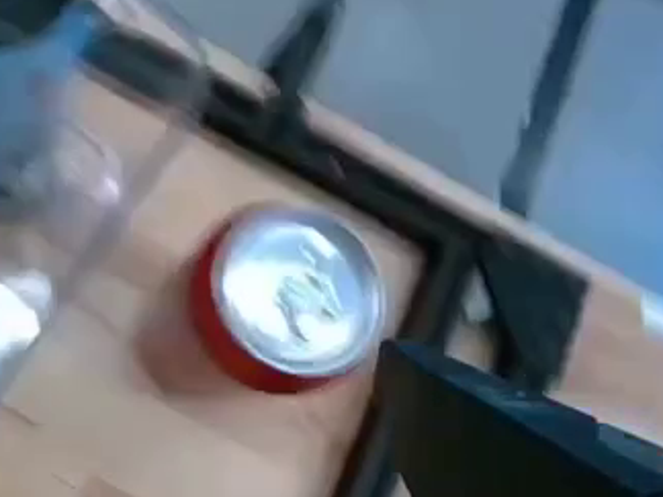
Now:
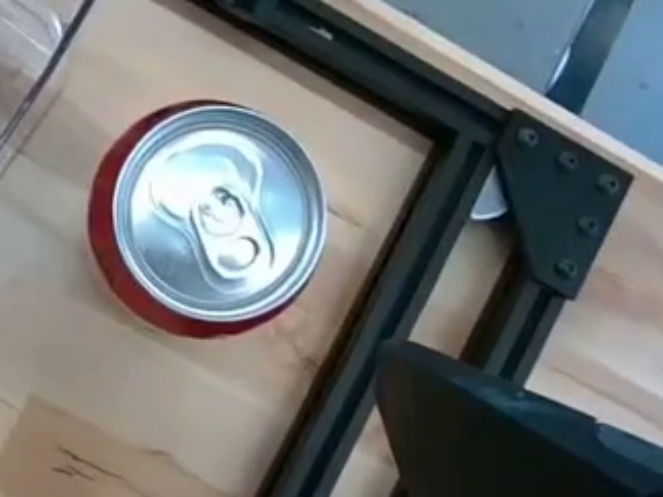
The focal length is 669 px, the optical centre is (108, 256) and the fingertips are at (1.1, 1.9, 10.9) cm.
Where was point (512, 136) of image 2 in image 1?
[494, 249]
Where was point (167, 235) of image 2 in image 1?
[258, 307]
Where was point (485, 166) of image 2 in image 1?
[472, 271]
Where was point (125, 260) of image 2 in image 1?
[224, 324]
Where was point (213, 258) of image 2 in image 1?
[298, 323]
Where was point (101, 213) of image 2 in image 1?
[201, 291]
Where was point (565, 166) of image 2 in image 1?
[538, 272]
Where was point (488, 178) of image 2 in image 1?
[476, 282]
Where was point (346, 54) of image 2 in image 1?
[354, 180]
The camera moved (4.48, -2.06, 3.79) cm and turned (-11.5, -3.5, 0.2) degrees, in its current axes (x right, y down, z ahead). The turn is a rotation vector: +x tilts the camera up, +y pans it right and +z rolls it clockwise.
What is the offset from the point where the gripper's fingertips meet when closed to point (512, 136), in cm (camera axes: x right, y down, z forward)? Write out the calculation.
Match in image 1: (494, 249)
Lens distortion: small
Without the rotation = (494, 249) rotated by (11.5, 3.5, -0.2) degrees = (560, 108)
Shift in x = 560 − 512 = 48 px
Pixels from centre = 560 − 108 = 452 px
Depth = (focal length × move right − pixels from centre × move ahead) ÷ shift = (669 × 4.48 − 452 × 3.79) ÷ 48 = (2997.12 − 1713.08) ÷ 48 = 1284.04 ÷ 48 = 26.8 cm
Right of the camera ≈ 16.3 cm
Down from the camera ≈ -4.9 cm
Offset = (right, down, depth) − fingertips = (16.3, -4.9, 26.8) − (1.1, 1.9, 10.9) = (15.2, -6.8, 15.9) cm
If I closed now, would that point be between the fingertips? no
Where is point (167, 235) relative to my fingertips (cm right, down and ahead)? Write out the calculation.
Match in image 1: (258, 307)
Lens distortion: small
Without the rotation = (258, 307) rotated by (11.5, 3.5, -0.2) degrees = (303, 171)
Shift in x = 303 − 167 = 136 px
Pixels from centre = 303 − 108 = 195 px
Depth = (focal length × move right − pixels from centre × move ahead) ÷ shift = (669 × 4.48 − 195 × 3.79) ÷ 136 = (2997.12 − 739.05) ÷ 136 = 2258.07 ÷ 136 = 16.6 cm
Right of the camera = (x − centre x) × depth ÷ focal length = (167 − 108) × 16.6 ÷ 669 = 1.5 cm
Down from the camera = (y − centre y) × depth ÷ focal length = (235 − 256) × 16.6 ÷ 669 = -0.5 cm
Offset = (right, down, depth) − fingertips = (1.5, -0.5, 16.6) − (1.1, 1.9, 10.9) = (0.4, -2.4, 5.7) cm
If I closed now, would that point be between the fingertips? no
